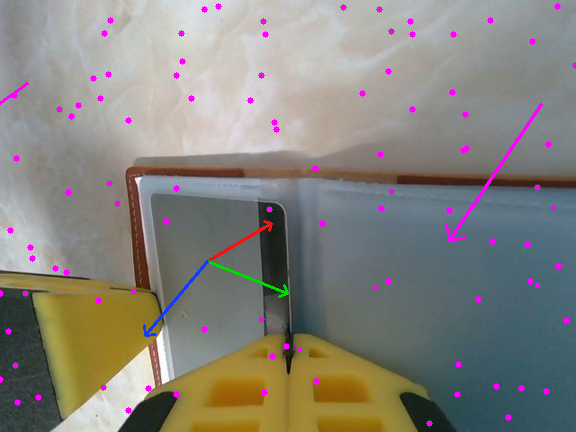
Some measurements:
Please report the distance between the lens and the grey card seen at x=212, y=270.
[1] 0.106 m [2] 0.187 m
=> 1
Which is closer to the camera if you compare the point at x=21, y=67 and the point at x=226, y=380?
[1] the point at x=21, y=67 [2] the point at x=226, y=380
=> 2
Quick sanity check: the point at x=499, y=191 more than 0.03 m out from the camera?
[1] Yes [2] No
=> 1
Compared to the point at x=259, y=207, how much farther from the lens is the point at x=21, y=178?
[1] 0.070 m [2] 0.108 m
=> 2
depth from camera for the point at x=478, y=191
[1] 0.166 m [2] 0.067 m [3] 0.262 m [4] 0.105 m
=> 2
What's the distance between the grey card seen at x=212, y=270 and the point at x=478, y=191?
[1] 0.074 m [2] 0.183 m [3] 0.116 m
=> 1
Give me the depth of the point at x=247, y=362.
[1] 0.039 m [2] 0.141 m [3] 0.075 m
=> 3
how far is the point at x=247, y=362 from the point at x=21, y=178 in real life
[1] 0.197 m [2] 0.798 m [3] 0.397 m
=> 1
